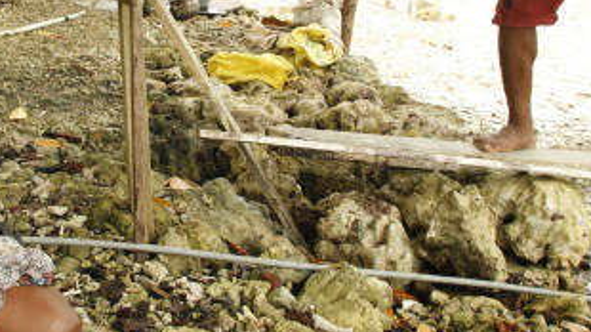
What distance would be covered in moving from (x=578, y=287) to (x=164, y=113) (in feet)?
7.54

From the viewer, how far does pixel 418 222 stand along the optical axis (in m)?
3.24

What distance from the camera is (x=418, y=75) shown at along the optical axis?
264 inches

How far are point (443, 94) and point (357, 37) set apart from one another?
219cm

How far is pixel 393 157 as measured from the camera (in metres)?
3.28

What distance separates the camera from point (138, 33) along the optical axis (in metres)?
2.52

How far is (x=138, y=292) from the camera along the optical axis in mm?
2344

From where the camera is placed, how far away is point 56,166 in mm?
3183

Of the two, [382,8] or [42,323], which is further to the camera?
[382,8]

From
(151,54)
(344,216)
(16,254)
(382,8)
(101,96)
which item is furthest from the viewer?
(382,8)

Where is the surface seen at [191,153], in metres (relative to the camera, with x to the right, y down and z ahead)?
(-0.58, -0.07, 3.70)

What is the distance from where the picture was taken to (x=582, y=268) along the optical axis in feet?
11.6

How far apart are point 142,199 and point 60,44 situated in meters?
3.69

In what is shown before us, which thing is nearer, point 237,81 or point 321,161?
point 321,161

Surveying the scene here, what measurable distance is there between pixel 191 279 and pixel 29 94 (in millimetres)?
2395

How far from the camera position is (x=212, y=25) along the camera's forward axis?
745cm

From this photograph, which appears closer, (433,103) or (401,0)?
(433,103)

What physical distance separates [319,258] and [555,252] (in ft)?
3.27

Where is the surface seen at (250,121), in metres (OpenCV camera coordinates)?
(-0.25, -0.25, 3.67)

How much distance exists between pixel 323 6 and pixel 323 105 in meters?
2.93

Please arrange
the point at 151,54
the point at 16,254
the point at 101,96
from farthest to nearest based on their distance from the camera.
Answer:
the point at 151,54 > the point at 101,96 > the point at 16,254

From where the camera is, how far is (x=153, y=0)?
2803mm

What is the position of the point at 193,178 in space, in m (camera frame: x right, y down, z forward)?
(-0.55, 0.06, 3.60)
